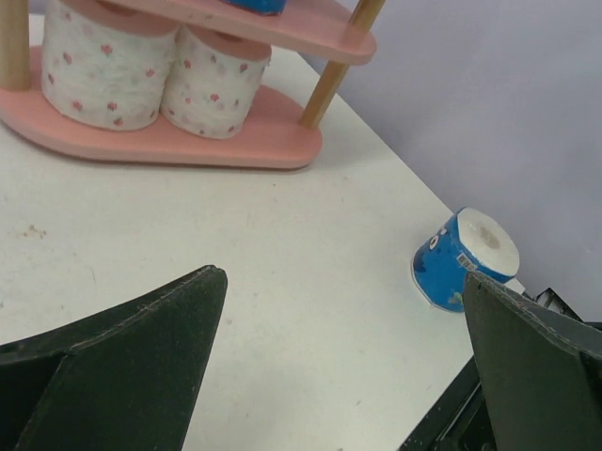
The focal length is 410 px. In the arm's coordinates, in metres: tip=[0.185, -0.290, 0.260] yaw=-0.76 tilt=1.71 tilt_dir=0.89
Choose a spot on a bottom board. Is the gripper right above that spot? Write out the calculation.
Bottom board: pixel (274, 145)
Where the gripper would land: below the picture
Error right in the picture ≈ -0.013 m
Error up in the picture ≈ 0.396 m
Picture right, in the arm's axes = (cos(yaw), sin(yaw)) = (cos(-0.76), sin(-0.76)) = (0.725, -0.689)
Picture up, in the arm's axes = (-sin(yaw), cos(yaw)) = (0.689, 0.725)
Move = error right × picture right + error up × picture up = -0.013 × (0.725, -0.689) + 0.396 × (0.689, 0.725) = (0.263, 0.296) m
New position = tip + move = (0.185, -0.290) + (0.263, 0.296) = (0.448, 0.006) m
Length of the move = √(0.263² + 0.296²) = 0.396 m
Lined up (within 0.02 m)? 0.396 ≥ 0.02, so no
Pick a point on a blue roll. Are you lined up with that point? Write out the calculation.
Blue roll: pixel (470, 246)
Where the gripper would land: below the picture
Error right in the picture ≈ 0.239 m
Error up in the picture ≈ 0.263 m
Picture right, in the arm's axes = (cos(yaw), sin(yaw)) = (cos(-0.76), sin(-0.76)) = (0.725, -0.689)
Picture up, in the arm's axes = (-sin(yaw), cos(yaw)) = (0.689, 0.725)
Move = error right × picture right + error up × picture up = 0.239 × (0.725, -0.689) + 0.263 × (0.689, 0.725) = (0.354, 0.026) m
New position = tip + move = (0.185, -0.290) + (0.354, 0.026) = (0.539, -0.264) m
Length of the move = √(0.354² + 0.026²) = 0.355 m
Lined up (within 0.02 m)? 0.355 ≥ 0.02, so no
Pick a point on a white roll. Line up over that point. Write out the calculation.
White roll: pixel (107, 42)
Where the gripper would land: below the picture
Error right in the picture ≈ -0.193 m
Error up in the picture ≈ 0.280 m
Picture right, in the arm's axes = (cos(yaw), sin(yaw)) = (cos(-0.76), sin(-0.76)) = (0.725, -0.689)
Picture up, in the arm's axes = (-sin(yaw), cos(yaw)) = (0.689, 0.725)
Move = error right × picture right + error up × picture up = -0.193 × (0.725, -0.689) + 0.280 × (0.689, 0.725) = (0.053, 0.336) m
New position = tip + move = (0.185, -0.290) + (0.053, 0.336) = (0.238, 0.046) m
Length of the move = √(0.053² + 0.336²) = 0.340 m
Already lined up (within 0.02 m)? 0.340 ≥ 0.02, so no
